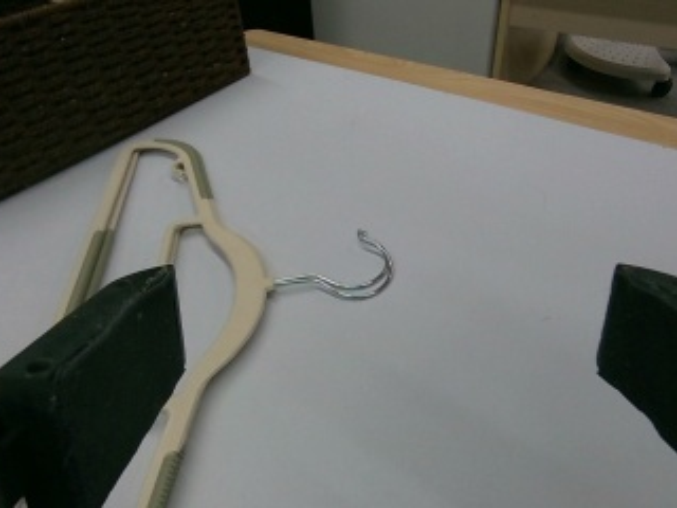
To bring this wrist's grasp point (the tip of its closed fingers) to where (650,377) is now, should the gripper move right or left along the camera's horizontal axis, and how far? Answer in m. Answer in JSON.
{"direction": "right", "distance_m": 0.044}

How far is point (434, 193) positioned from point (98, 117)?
0.312 meters

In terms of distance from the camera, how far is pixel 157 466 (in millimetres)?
216

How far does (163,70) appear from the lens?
45.5 cm

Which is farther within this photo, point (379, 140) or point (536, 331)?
point (379, 140)

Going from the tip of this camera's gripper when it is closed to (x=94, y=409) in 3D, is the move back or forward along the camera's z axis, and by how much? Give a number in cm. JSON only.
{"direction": "back", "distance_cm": 4.7}

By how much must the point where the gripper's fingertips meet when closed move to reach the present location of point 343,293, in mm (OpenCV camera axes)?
(-8, 18, 175)

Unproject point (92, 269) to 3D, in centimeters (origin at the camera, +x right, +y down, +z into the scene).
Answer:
(-16.8, 1.1, 31.7)

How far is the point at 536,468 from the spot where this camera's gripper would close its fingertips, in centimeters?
14.8

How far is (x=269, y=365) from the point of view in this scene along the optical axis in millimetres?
254

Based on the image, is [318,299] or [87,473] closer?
[87,473]

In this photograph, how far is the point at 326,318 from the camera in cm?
27.4

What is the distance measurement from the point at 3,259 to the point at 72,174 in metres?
0.108

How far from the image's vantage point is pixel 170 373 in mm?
85

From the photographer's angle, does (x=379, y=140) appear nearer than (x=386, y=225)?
No

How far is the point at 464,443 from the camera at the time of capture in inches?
8.39

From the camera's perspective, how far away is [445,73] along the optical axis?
0.546 m

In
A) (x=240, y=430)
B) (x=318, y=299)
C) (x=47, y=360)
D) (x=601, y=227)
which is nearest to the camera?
(x=47, y=360)

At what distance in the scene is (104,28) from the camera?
40.0cm

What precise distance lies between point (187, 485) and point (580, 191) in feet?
1.040

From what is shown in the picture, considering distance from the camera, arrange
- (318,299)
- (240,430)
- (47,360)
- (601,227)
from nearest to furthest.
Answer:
(47,360) → (240,430) → (318,299) → (601,227)

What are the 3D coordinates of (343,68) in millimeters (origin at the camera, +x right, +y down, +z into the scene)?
(7, -232, 574)

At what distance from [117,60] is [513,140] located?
36.0cm

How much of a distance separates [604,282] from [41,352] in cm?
29.0

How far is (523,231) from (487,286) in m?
0.059

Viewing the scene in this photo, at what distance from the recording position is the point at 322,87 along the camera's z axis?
502mm

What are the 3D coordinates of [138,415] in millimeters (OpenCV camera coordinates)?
(-33, 27, 76)
